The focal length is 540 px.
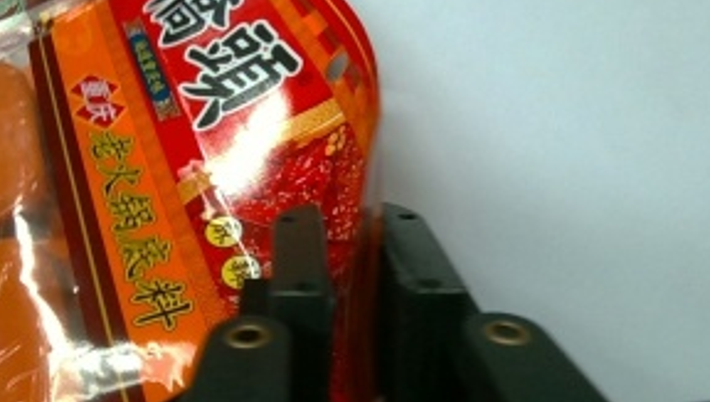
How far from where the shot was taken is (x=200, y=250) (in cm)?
9.5

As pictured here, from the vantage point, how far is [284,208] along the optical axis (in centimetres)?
10.1

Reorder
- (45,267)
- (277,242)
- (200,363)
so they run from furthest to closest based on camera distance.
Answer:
1. (45,267)
2. (277,242)
3. (200,363)

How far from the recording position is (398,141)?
14.1cm

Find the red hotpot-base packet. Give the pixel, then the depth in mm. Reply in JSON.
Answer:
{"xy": [208, 122], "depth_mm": 121}

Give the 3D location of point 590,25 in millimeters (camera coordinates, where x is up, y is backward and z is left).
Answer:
(48, -155, -64)

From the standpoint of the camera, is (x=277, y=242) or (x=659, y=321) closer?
(x=277, y=242)

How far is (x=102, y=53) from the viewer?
0.482 ft

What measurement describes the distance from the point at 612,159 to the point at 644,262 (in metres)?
0.027

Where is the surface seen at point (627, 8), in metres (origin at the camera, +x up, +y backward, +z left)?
(0.053, -0.157, -0.075)

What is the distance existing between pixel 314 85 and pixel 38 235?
0.071 metres

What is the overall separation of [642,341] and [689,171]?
4.3 cm

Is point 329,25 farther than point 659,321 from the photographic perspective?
Yes

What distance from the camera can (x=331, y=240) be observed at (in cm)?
9.5

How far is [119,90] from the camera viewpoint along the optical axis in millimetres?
139

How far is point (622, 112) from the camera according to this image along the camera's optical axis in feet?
0.455

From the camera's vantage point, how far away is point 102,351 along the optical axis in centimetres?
8.3

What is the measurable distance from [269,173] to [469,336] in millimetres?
55
